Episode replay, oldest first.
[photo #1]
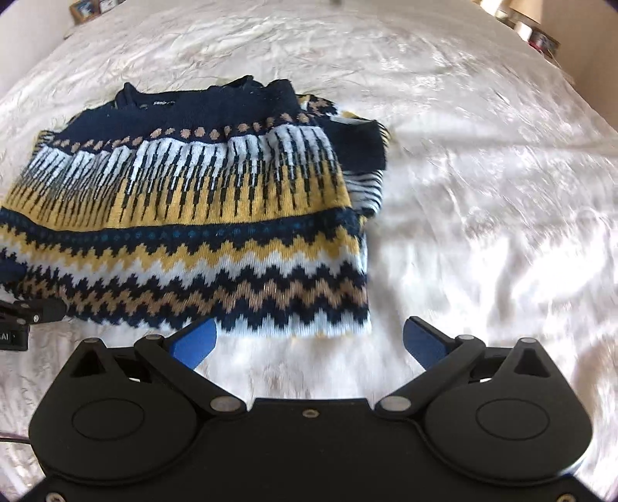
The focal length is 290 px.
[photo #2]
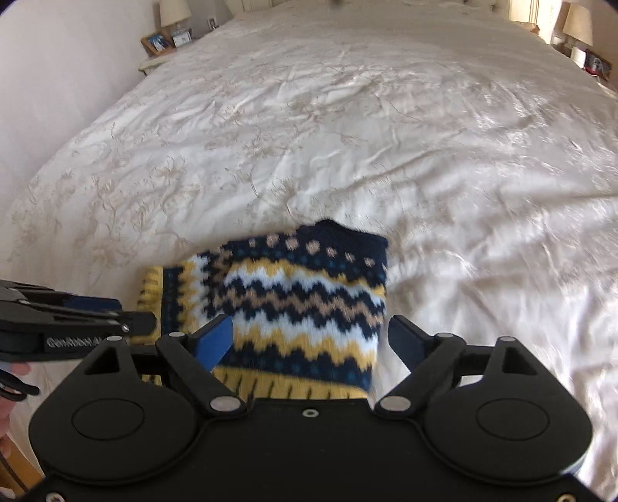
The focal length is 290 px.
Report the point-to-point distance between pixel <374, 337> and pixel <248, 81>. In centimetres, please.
61.2
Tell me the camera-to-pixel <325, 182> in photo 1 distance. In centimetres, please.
21.7
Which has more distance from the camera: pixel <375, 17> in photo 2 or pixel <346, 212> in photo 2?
pixel <375, 17> in photo 2
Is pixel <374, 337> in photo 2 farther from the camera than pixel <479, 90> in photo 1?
No
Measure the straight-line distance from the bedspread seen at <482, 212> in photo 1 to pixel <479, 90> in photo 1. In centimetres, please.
30.0
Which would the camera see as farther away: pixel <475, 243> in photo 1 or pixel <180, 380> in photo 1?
pixel <475, 243> in photo 1
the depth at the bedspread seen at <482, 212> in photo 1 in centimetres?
22.6
